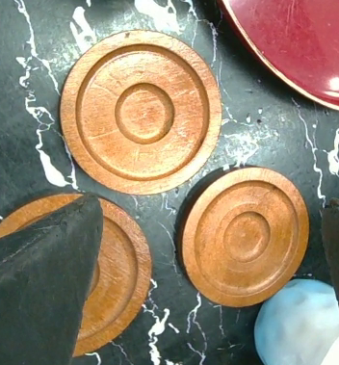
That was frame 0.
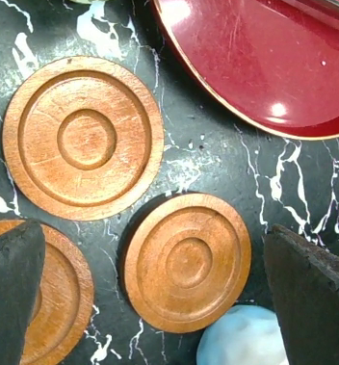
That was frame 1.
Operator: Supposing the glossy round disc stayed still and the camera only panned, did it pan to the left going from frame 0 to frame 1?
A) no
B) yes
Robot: A
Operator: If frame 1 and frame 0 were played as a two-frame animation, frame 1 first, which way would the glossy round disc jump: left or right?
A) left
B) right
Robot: B
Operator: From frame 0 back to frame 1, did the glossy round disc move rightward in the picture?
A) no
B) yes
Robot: A
